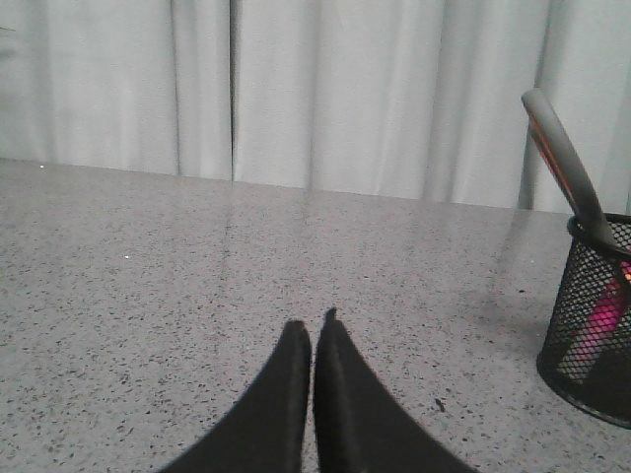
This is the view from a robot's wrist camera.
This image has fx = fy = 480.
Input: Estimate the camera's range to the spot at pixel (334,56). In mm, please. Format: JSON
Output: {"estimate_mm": 645}
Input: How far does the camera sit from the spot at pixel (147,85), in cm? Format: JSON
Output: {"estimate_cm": 62.1}
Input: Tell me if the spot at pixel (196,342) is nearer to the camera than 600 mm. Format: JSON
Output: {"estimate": true}
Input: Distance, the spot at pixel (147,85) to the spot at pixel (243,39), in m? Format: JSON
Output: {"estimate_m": 0.136}
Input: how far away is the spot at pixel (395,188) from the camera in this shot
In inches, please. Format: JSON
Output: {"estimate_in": 26.3}
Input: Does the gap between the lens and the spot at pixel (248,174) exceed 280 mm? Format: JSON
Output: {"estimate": true}
